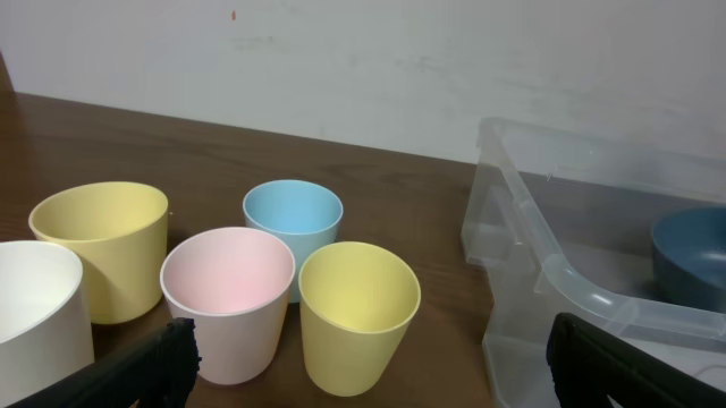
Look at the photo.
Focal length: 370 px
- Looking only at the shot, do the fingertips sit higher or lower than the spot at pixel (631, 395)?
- higher
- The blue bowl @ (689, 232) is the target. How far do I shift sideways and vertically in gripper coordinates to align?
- 32.1 centimeters to the right, then 11.2 centimeters down
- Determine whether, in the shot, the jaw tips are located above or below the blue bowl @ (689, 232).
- below
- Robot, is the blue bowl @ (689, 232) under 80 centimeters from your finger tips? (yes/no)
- yes
